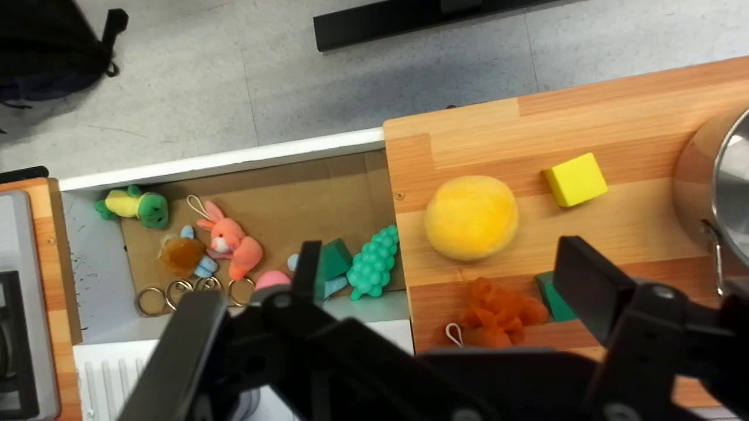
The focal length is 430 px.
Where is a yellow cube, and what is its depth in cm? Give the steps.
Position in the image: (576, 177)
Edges: (568, 161), (584, 201)
Size in the image = sqrt((584 - 568)^2 + (201 - 161)^2) = 43 px
Actual size: about 3.0 cm
Depth = focal length * actual size / size in the image = 430 * 3.0 / 43 = 30.0 cm
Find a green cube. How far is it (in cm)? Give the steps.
Position in the image: (334, 264)
Edges: (324, 245), (340, 275)
Size in the image = sqrt((340 - 324)^2 + (275 - 245)^2) = 34 px
Actual size: about 3.5 cm
Depth = focal length * actual size / size in the image = 430 * 3.5 / 34 = 44.3 cm
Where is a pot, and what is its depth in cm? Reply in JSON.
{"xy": [711, 176], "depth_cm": 25.3}
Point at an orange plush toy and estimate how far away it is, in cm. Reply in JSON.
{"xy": [503, 310], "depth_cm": 30.7}
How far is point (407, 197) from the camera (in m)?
0.349
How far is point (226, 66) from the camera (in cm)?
96.6
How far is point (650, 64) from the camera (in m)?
0.822
